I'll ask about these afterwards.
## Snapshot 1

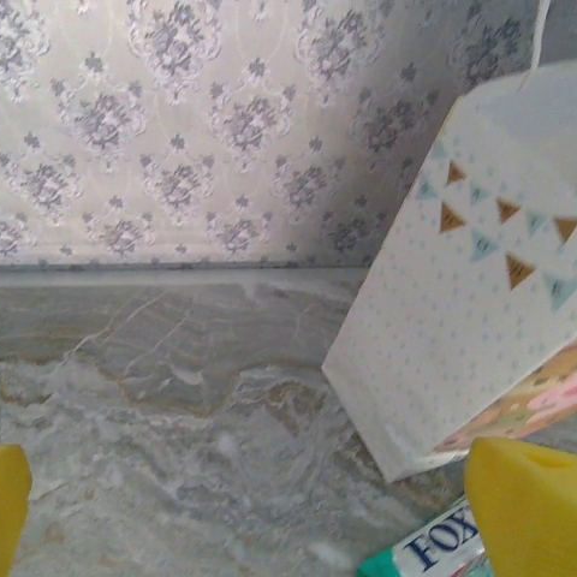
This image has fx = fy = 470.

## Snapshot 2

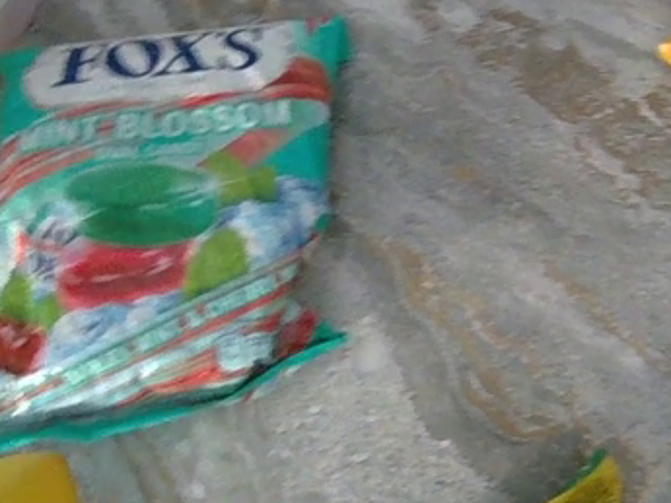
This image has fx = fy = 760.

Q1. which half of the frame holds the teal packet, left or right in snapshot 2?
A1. left

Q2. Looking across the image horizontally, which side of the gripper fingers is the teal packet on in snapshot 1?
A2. right

